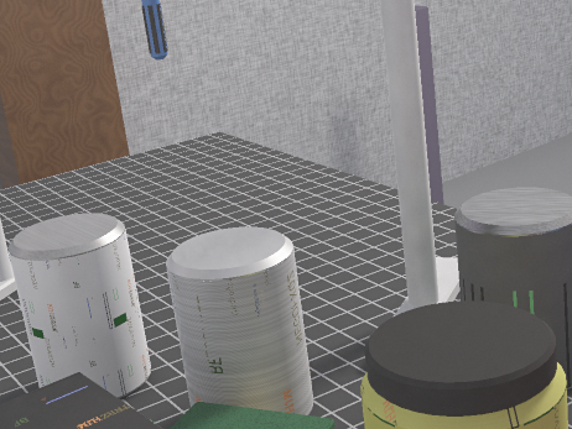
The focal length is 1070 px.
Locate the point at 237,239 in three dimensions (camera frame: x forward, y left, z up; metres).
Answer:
(0.625, 0.029, -0.015)

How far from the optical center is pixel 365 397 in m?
0.44

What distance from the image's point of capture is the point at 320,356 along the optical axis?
0.71 meters

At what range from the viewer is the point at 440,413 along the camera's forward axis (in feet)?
1.35

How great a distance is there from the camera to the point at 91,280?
655mm

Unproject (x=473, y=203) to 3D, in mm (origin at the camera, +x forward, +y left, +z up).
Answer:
(633, -112, 7)

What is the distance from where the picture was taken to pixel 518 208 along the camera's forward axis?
24.23 inches

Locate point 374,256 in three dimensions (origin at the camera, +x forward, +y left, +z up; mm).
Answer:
(869, -72, -34)

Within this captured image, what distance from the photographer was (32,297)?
661 millimetres

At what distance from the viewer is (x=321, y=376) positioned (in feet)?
2.25

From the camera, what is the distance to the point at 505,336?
1.435ft

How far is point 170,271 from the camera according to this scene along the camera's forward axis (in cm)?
60.2
